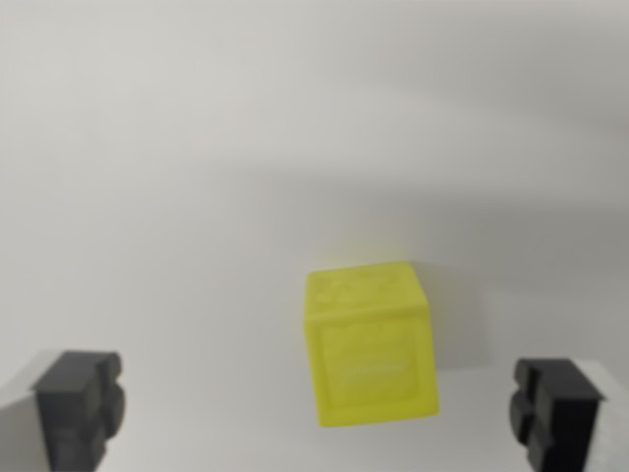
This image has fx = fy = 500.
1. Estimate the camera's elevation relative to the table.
~24 centimetres
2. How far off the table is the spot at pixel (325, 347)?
~5 centimetres
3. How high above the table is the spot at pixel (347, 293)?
~3 centimetres
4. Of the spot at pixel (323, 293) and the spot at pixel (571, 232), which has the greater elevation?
the spot at pixel (323, 293)
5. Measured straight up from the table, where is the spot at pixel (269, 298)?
~0 centimetres
